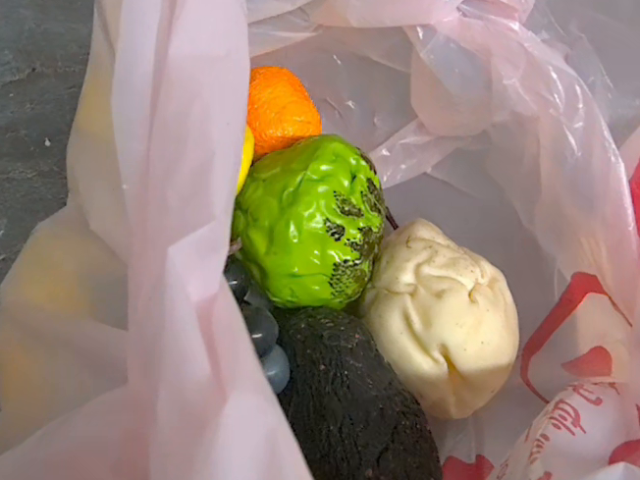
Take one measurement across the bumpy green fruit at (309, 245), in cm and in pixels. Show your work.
Physical size ≈ 6.2 cm
Edge pixels: (308, 307), (312, 135)
Size in the image = √((312 − 308)² + (307 − 135)²) = 172 px
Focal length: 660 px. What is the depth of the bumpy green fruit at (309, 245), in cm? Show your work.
Distance = focal length × physical size / size in the image = 660 × 6.2 / 172 = 23.8 cm
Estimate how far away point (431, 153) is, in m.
0.282
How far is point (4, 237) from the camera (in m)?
0.278
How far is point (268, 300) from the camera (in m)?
0.246
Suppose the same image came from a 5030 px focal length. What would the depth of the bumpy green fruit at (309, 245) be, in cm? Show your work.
Distance = focal length × physical size / size in the image = 5030 × 6.2 / 172 = 181.3 cm
